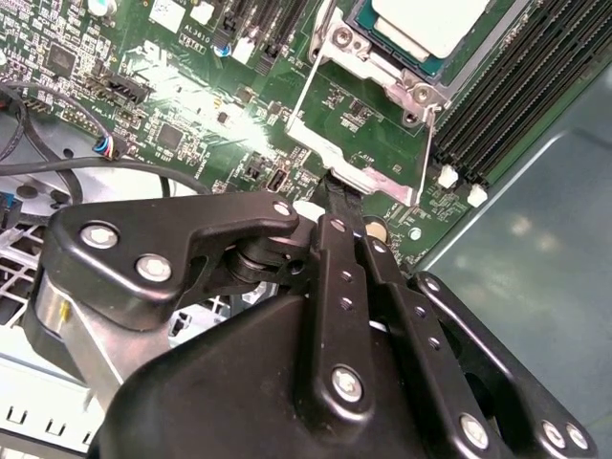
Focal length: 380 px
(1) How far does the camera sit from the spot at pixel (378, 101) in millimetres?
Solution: 187mm.
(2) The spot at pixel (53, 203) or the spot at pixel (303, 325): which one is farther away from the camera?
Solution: The spot at pixel (53, 203).
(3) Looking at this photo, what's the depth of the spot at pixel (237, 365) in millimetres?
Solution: 65mm.
